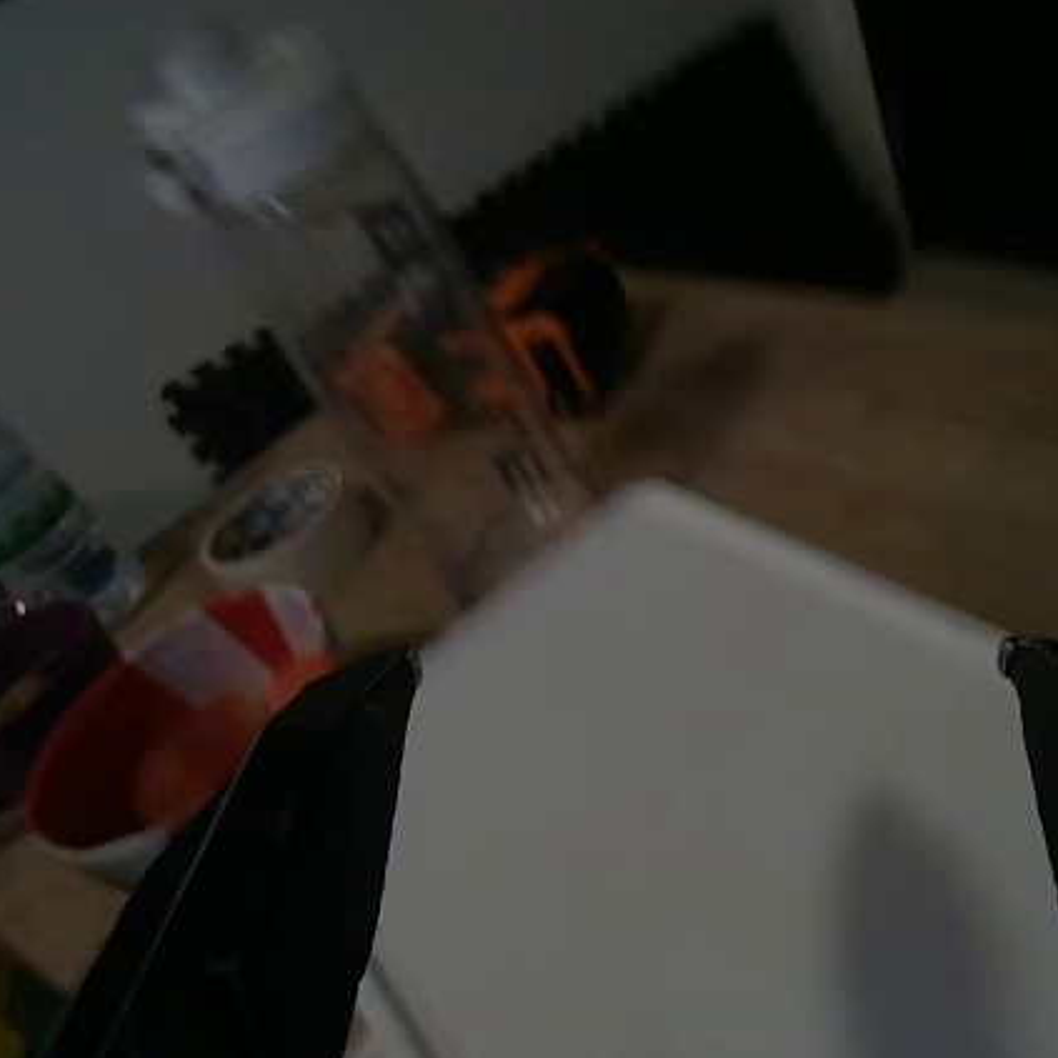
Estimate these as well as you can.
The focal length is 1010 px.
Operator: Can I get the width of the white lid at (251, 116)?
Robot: Around 7.4 centimeters across.
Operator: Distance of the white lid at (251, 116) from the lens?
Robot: Estimated at 32.7 centimeters.
